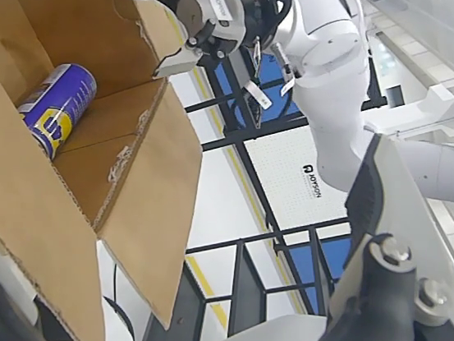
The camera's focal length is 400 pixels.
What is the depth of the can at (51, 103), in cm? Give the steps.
Real size ≈ 5.9 cm
Edges: (36, 93), (79, 122)
Apparent size = √((79 - 36)² + (122 - 93)²) = 52 px
Distance from the camera = focal length · real size / apparent size = 400 · 5.9 / 52 = 45.4 cm
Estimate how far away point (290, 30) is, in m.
0.426
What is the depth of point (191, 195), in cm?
49.0
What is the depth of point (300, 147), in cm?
353.7
